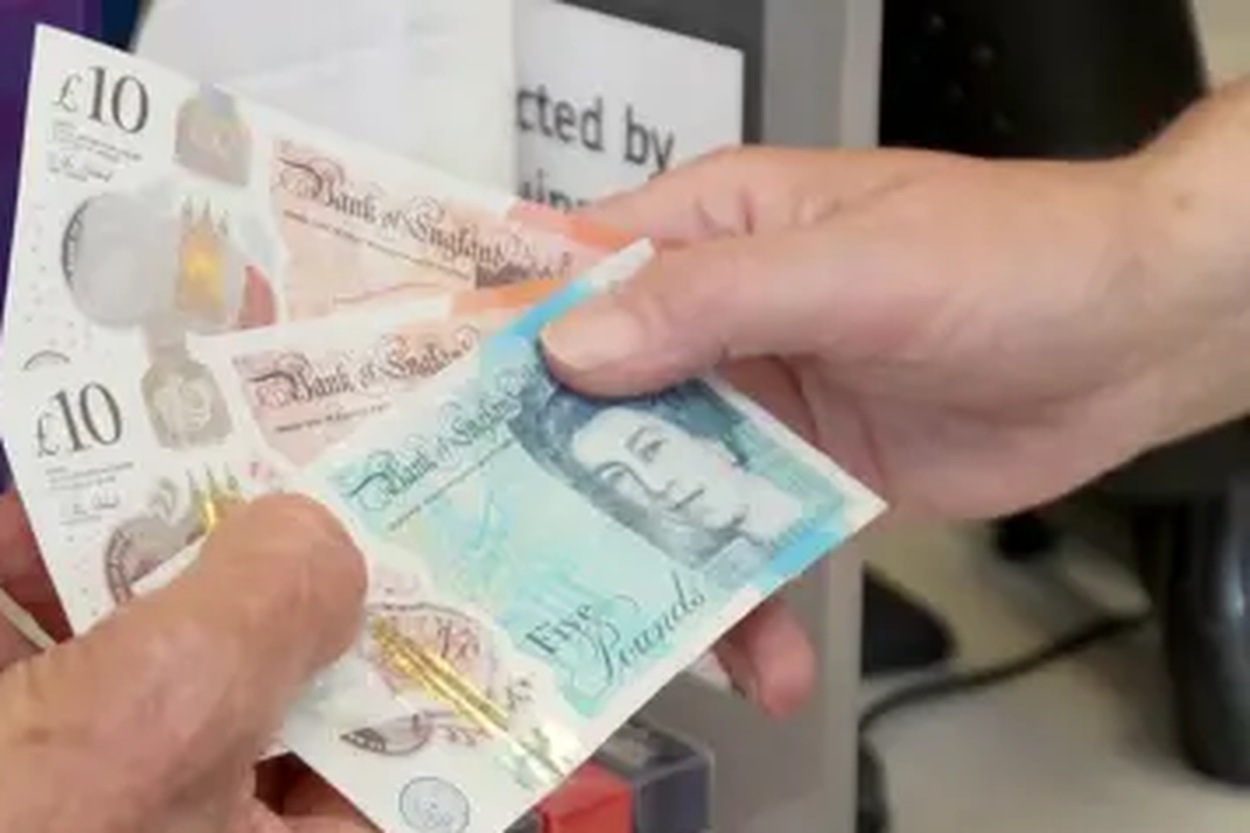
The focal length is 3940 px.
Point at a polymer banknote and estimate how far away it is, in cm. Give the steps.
Pixel: (540, 575)
Endpoints: (309, 764), (744, 400)
Apparent size = √((744 - 309)² + (764 - 400)²) = 567 px
Physical size ≈ 11.0 cm
Distance = focal length · physical size / apparent size = 3940 · 11.0 / 567 = 76.4 cm
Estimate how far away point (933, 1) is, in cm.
93.6
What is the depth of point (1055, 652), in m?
1.05
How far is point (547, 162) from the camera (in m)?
0.87
